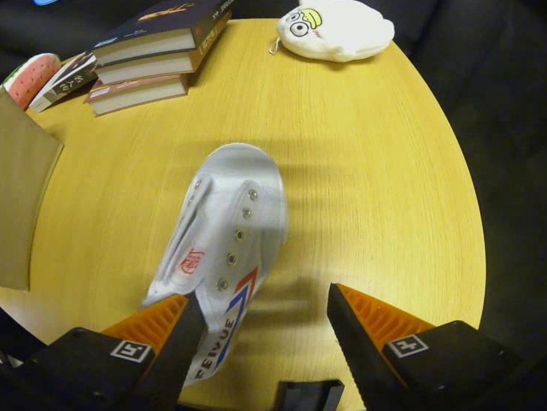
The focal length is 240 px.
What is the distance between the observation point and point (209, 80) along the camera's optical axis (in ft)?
1.039

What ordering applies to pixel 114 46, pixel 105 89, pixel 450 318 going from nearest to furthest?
pixel 450 318 → pixel 114 46 → pixel 105 89

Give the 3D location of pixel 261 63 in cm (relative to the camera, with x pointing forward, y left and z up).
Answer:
(32.8, 1.8, 26.1)

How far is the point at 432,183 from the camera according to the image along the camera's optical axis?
0.227 meters

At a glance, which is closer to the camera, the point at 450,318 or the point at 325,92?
the point at 450,318

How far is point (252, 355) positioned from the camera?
17.2 cm

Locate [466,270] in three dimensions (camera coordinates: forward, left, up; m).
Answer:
(0.185, -0.203, -0.080)

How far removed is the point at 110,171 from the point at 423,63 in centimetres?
96.1

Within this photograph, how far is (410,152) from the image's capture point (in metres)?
0.244

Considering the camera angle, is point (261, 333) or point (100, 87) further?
point (100, 87)

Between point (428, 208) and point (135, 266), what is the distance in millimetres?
308

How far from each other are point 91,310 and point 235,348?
0.560 ft

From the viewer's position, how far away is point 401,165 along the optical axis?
238 mm

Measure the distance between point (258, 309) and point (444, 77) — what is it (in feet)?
2.882

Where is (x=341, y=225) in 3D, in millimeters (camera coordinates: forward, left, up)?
(216, -62, -22)

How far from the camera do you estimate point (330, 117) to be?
0.887ft

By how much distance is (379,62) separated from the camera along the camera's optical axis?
32.2cm

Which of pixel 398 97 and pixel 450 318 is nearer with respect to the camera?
pixel 450 318

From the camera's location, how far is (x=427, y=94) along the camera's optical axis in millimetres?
286

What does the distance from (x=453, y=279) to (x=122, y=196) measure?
0.376m

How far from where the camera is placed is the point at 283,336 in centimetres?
17.9

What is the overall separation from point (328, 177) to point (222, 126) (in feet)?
0.478

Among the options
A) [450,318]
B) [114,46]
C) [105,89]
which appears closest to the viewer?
[450,318]
